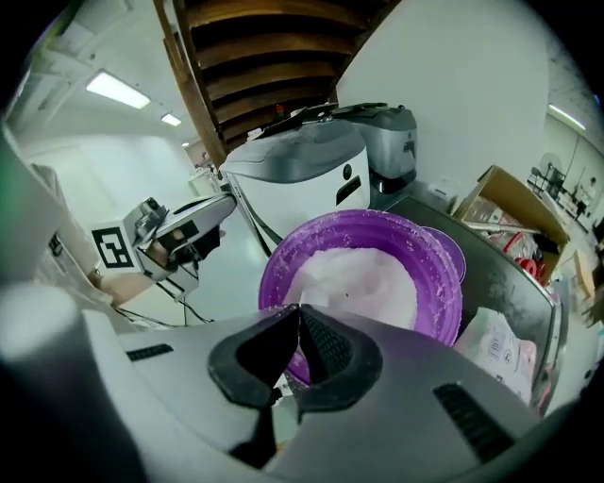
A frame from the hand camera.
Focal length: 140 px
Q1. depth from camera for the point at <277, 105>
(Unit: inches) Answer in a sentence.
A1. The distance from the camera to the point at <277, 105> is 39.5 inches.

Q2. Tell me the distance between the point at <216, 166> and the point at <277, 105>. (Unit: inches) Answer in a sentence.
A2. The Euclidean distance from the point at <216, 166> to the point at <277, 105> measures 31.5 inches.

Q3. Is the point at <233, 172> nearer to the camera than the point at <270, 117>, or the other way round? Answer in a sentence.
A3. Looking at the point at <270, 117> and the point at <233, 172>, what sits nearer the lens is the point at <233, 172>.

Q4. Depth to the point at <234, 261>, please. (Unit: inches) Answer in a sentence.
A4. The estimated depth of the point at <234, 261> from the camera is 66.8 inches.

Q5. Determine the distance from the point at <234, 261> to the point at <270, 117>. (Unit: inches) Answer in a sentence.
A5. The point at <270, 117> lies at a distance from the point at <234, 261> of about 68.7 inches.

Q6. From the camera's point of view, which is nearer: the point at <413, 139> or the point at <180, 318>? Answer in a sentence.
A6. Between the point at <413, 139> and the point at <180, 318>, the one more in the foreground is the point at <413, 139>.

